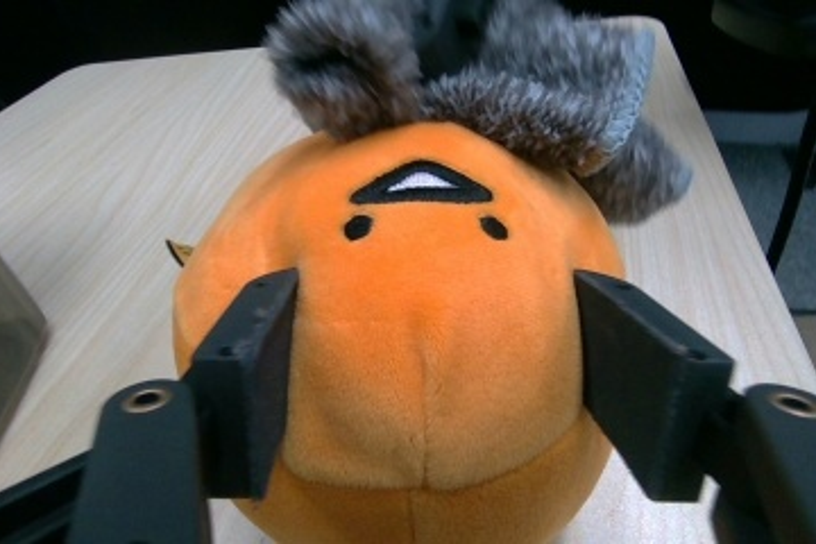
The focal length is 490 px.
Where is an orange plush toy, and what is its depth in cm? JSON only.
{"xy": [434, 209], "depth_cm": 9.0}
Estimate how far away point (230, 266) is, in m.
0.10
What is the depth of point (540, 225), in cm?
9.3
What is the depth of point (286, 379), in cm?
8.1
